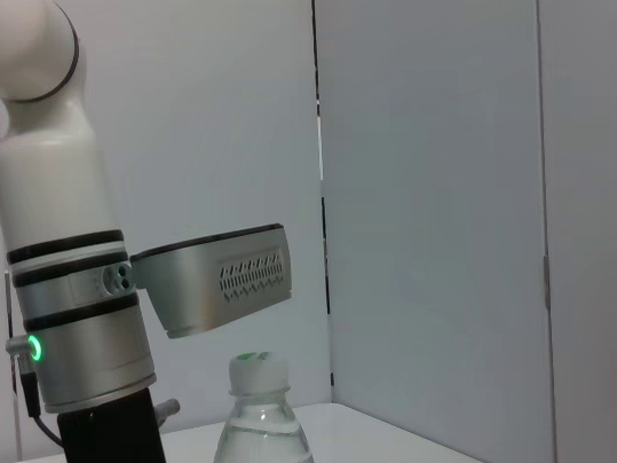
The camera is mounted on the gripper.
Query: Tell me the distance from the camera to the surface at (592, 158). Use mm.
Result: It's about 567 mm away.
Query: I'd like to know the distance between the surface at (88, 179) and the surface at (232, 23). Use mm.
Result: approx 610 mm
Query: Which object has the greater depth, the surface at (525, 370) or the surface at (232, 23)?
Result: The surface at (232, 23) is deeper.
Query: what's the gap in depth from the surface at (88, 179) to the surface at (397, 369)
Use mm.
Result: Just about 476 mm.
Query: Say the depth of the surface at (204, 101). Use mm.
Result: Close to 899 mm.
